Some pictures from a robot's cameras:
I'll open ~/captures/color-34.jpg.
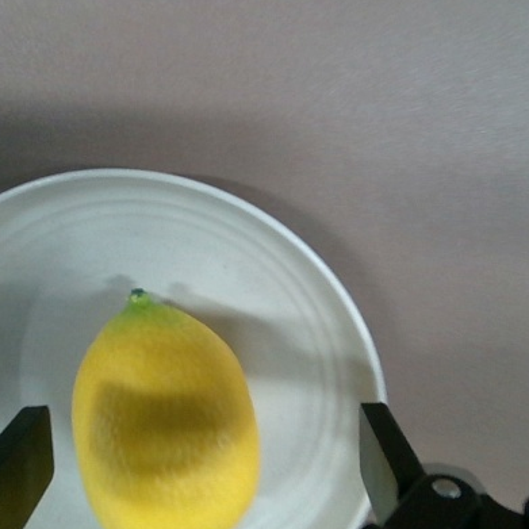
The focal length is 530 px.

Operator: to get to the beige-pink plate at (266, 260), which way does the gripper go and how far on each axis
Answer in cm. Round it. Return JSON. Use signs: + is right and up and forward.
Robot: {"right_cm": 2, "up_cm": 4, "forward_cm": 4}
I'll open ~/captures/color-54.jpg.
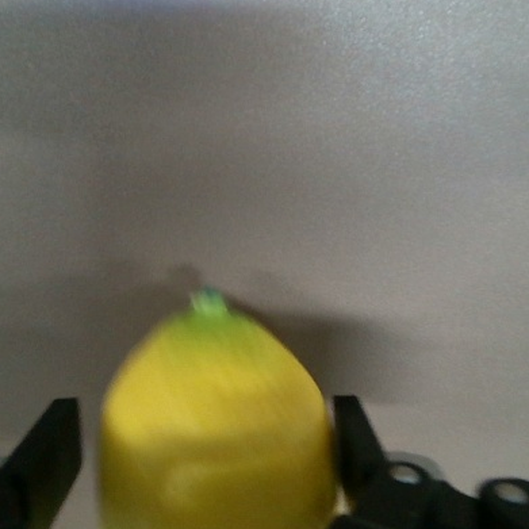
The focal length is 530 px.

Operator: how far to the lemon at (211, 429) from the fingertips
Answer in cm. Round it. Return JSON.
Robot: {"value_cm": 5}
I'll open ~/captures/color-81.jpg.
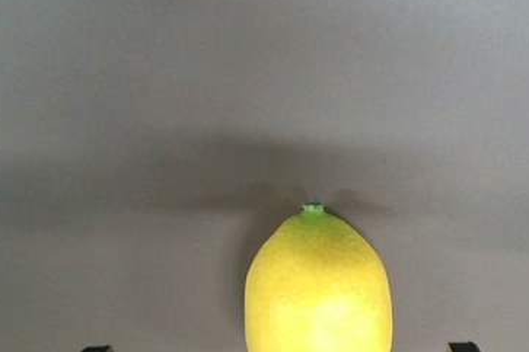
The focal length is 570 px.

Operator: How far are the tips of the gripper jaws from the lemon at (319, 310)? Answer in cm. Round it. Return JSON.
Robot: {"value_cm": 4}
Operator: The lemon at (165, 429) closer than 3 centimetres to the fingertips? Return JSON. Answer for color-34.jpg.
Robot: {"value": true}
